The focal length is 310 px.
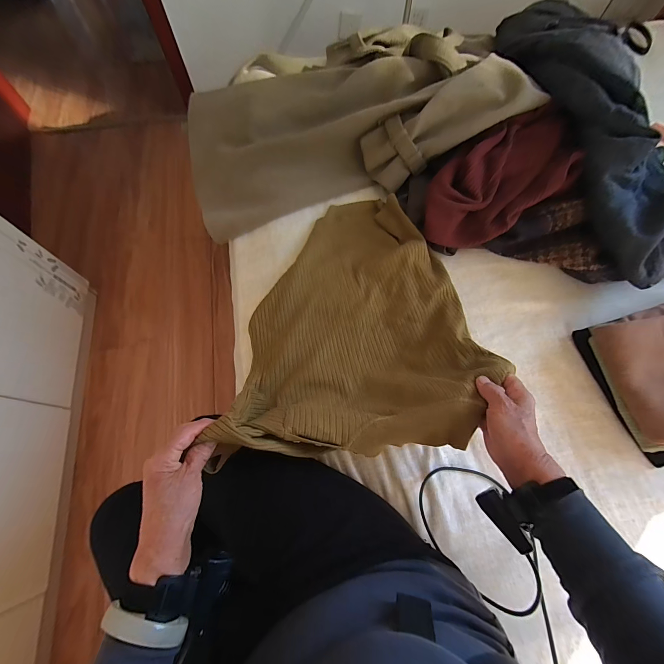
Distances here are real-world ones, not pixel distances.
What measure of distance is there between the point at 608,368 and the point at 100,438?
136.1 cm

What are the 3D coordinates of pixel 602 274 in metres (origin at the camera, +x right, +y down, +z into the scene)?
(0.501, -0.107, 0.569)

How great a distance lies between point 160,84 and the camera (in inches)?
56.74

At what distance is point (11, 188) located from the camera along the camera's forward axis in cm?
139.3

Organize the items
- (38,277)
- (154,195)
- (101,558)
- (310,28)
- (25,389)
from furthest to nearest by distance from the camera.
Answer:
(154,195), (310,28), (38,277), (25,389), (101,558)

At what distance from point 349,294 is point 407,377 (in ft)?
0.640

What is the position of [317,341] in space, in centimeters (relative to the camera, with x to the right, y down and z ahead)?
(-2.7, 1.7, 56.1)

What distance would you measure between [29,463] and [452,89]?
1310 mm

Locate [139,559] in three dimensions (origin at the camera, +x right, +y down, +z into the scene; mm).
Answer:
(-191, 225, 303)

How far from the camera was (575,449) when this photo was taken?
20.61 inches

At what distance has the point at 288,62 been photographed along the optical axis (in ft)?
2.588

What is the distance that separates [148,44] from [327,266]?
6.028 ft

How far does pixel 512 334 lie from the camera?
0.594 m

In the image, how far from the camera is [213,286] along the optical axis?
1.189m

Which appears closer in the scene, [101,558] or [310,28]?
[101,558]

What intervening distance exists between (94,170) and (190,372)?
1020 mm

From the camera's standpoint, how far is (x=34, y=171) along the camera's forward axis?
1336mm

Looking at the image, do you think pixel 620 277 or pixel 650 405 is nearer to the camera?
pixel 650 405

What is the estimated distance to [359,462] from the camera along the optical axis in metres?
0.515

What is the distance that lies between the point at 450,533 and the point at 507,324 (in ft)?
1.260

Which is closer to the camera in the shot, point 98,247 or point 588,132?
point 588,132

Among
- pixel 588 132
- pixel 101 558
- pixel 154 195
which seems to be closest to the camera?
pixel 101 558

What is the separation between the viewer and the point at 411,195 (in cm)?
64.5
